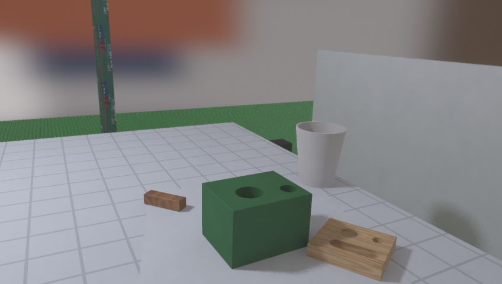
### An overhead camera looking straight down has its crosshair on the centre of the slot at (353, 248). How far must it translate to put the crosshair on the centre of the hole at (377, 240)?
3.7 centimetres

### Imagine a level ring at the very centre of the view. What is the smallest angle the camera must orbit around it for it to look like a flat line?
16 degrees

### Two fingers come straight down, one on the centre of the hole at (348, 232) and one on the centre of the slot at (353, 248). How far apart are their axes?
3.4 centimetres

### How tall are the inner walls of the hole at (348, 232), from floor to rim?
0.3 centimetres

